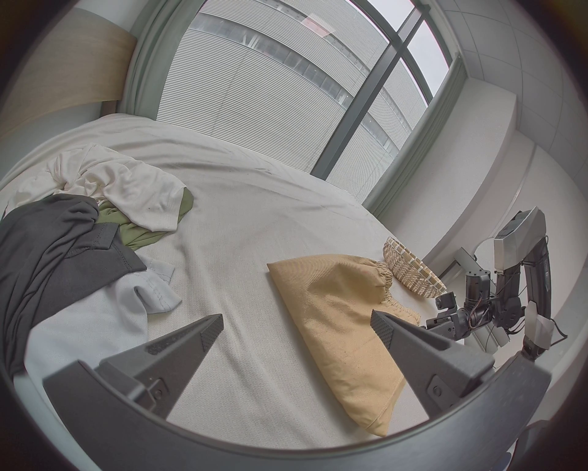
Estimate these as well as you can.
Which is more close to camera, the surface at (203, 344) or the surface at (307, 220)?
The surface at (203, 344)
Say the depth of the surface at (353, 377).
5.0 in
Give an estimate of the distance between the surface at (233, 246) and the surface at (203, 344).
7.7 in
